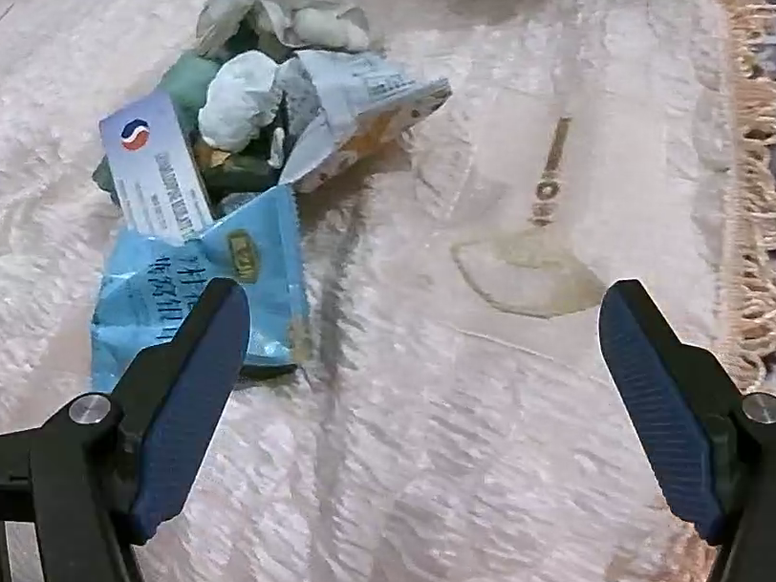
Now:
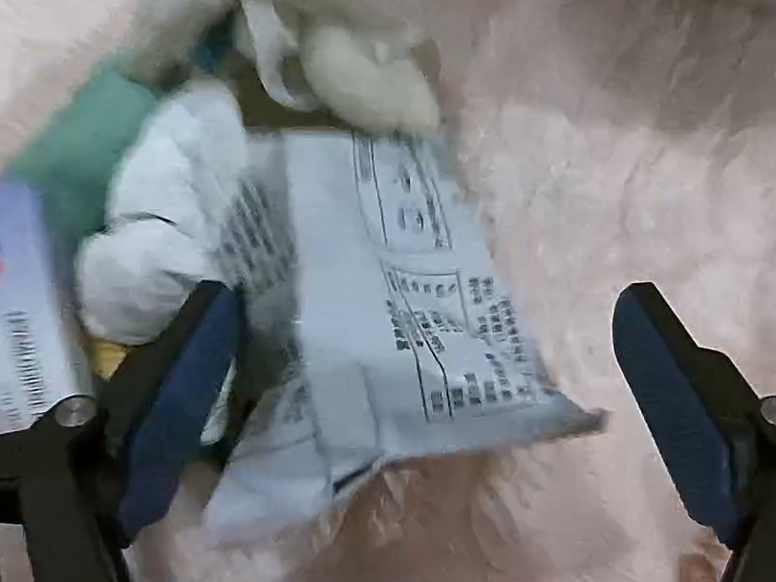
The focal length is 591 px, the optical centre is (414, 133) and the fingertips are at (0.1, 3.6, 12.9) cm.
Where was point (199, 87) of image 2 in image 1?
[239, 54]
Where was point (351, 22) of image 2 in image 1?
[316, 6]
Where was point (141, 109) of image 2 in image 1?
[211, 68]
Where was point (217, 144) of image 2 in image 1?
[259, 61]
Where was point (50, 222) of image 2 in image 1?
[176, 108]
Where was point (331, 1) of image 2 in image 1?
out of view
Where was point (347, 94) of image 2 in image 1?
[321, 34]
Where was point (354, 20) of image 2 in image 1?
[318, 4]
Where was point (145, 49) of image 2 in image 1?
[208, 38]
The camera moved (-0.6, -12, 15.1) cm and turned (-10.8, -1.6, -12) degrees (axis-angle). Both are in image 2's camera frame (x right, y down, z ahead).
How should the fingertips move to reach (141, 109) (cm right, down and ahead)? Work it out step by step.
In image 1: (211, 68)
Lens distortion: noticeable, but triangulation still works here
Corrected for the turn = (211, 68) rotated by (10.8, 1.6, 12) degrees = (251, -88)
Shift in y = -88 - 109 = -197 px
Pixels from centre = -88 - 133 = -221 px
Depth = (focal length × move down - pixels from centre × move ahead) / shift = (591 × (-12) - (-221) × 15.1) / (-197) = (-7092 - (-3337.1)) / (-197) = -3754.9 / (-197) = 19.1 cm
Right of the camera ≈ -9.6 cm
Down from the camera ≈ -0.8 cm
From the fingertips = (right, down, depth) - fingertips = (-9.6, -0.8, 19.1) - (0.1, 3.6, 12.9) = (-9.7, -4.4, 6.2) cm
Between the fingers? no
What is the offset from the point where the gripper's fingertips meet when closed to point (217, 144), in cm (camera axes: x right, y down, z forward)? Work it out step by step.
In image 1: (259, 61)
Lens distortion: small
Corrected for the turn = (259, 61) rotated by (10.8, 1.6, 12) degrees = (301, -85)
Shift in y = -85 - 144 = -229 px
Pixels from centre = -85 - 133 = -218 px
Depth = (focal length × move down - pixels from centre × move ahead) / shift = (591 × (-12) - (-218) × 15.1) / (-229) = (-7092 - (-3291.8)) / (-229) = -3800.2 / (-229) = 16.6 cm
Right of the camera ≈ -5.8 cm
Down from the camera ≈ 0.3 cm
From the fingertips = (right, down, depth) - fingertips = (-5.8, 0.3, 16.6) - (0.1, 3.6, 12.9) = (-5.9, -3.3, 3.7) cm
Between the fingers? no
